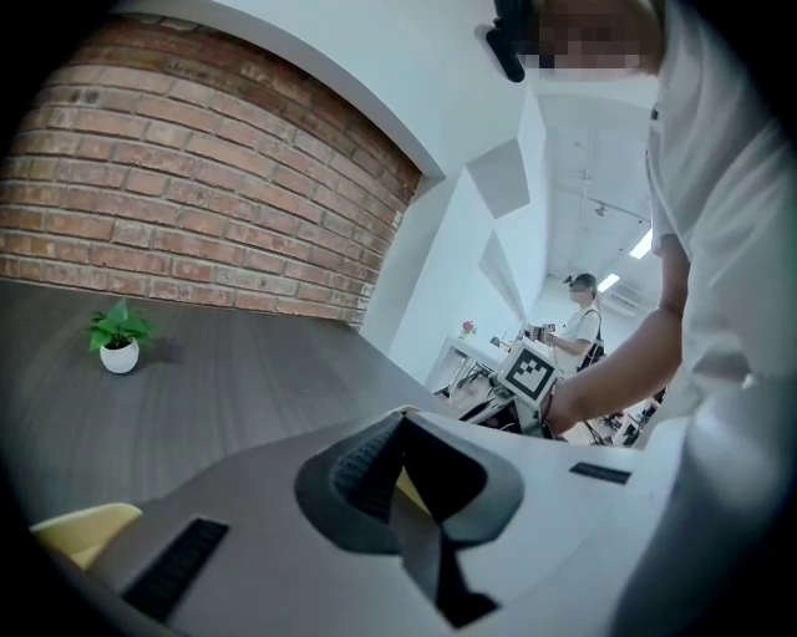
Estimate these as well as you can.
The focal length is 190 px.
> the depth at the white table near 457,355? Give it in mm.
about 1750 mm
